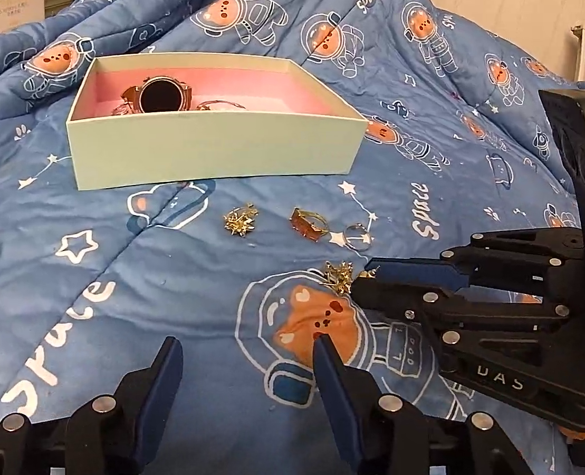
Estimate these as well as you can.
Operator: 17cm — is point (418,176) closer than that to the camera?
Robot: No
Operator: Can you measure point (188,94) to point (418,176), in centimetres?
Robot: About 21.8cm
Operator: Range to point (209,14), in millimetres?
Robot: About 304mm
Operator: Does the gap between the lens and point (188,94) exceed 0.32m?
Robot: No
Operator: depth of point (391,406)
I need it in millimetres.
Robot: About 74mm
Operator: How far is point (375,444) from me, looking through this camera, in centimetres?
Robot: About 6.5cm
